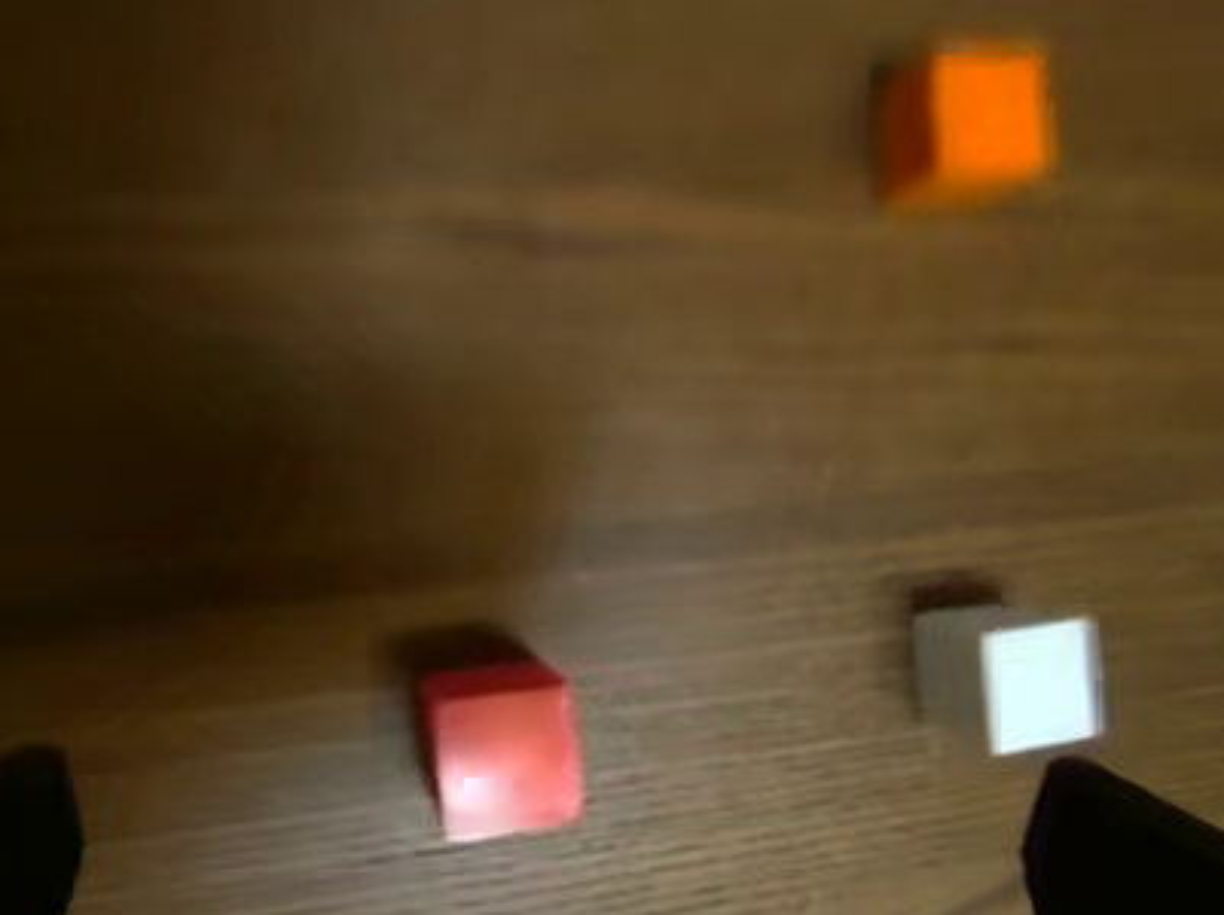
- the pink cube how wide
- about 28 mm
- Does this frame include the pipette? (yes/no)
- no
